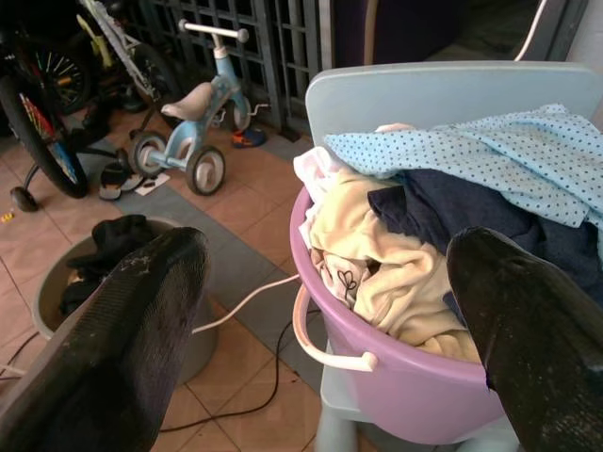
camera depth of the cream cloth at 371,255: 32 centimetres
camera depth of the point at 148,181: 140 centimetres
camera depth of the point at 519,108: 51 centimetres
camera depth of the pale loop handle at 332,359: 33 centimetres
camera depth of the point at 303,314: 44 centimetres
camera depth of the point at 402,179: 35 centimetres
